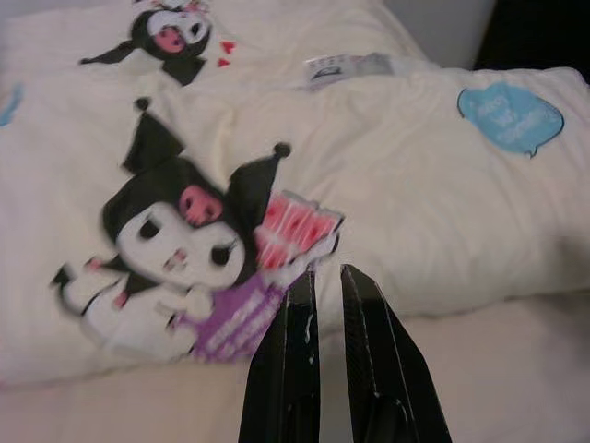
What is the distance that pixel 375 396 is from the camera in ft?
0.223

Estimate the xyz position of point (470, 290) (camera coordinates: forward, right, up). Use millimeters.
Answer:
(299, 134, -54)

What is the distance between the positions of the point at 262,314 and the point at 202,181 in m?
0.135

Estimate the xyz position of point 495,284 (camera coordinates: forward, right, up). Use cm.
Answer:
(30.4, 15.7, -5.1)

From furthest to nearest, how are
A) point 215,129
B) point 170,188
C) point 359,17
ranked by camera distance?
point 359,17, point 215,129, point 170,188

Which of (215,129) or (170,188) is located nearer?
(170,188)

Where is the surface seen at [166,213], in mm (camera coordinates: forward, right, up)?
(326, -114, 7)

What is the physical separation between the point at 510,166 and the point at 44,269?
39.2cm

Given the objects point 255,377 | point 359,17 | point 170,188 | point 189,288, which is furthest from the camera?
point 359,17

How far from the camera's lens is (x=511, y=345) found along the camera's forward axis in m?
0.338

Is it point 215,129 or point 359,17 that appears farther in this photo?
point 359,17

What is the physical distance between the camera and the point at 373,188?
32.8 centimetres

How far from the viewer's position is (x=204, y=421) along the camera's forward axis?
0.311 m

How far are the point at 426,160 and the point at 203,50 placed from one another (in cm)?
40.3

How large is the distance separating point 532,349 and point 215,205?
0.307 metres

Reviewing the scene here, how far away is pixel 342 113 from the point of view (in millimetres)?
376

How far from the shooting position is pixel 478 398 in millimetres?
314

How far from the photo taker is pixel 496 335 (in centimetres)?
34.3

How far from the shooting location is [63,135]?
365 mm

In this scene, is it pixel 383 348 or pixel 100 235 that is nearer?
pixel 383 348

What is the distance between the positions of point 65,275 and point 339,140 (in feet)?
0.850

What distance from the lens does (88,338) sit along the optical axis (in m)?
0.290

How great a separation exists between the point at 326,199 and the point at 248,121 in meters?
0.130
